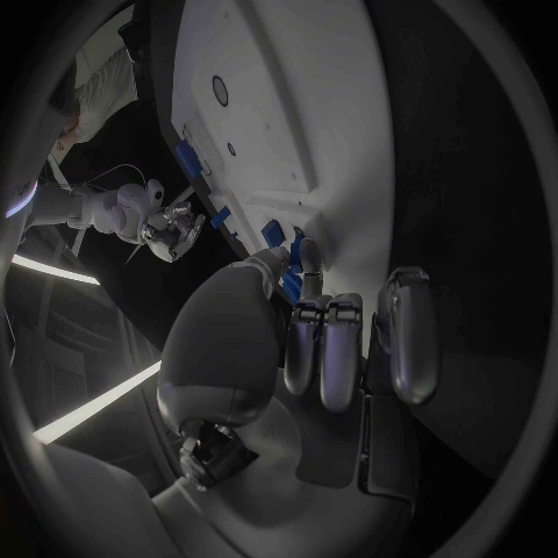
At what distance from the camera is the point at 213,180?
0.291 metres

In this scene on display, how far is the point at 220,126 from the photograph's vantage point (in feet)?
0.414

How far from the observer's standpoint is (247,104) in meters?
0.084

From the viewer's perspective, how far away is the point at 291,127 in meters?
0.079

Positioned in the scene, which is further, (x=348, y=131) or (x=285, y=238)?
(x=285, y=238)

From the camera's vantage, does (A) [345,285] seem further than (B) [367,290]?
Yes

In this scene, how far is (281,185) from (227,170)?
0.140 meters

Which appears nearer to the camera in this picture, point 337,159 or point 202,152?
point 337,159

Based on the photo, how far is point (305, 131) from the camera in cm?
8.3

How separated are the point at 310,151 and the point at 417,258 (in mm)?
88

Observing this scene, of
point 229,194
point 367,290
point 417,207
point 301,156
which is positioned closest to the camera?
point 417,207

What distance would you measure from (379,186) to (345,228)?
42mm

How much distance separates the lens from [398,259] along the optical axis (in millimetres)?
91

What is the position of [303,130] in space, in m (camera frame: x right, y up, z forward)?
(0.014, 0.075, 0.083)

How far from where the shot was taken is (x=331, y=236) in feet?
0.428

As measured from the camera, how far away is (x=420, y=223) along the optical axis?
0.066 meters

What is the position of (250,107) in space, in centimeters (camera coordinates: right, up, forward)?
(-2.2, 9.6, 8.5)

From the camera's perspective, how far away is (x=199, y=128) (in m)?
0.162

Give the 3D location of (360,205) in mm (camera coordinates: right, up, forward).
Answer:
(50, 37, 88)

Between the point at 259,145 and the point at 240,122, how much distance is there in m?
0.026

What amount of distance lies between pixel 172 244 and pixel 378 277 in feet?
1.213

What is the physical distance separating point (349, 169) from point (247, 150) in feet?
0.309

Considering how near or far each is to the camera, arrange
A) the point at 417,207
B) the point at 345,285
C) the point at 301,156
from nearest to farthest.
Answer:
1. the point at 417,207
2. the point at 301,156
3. the point at 345,285
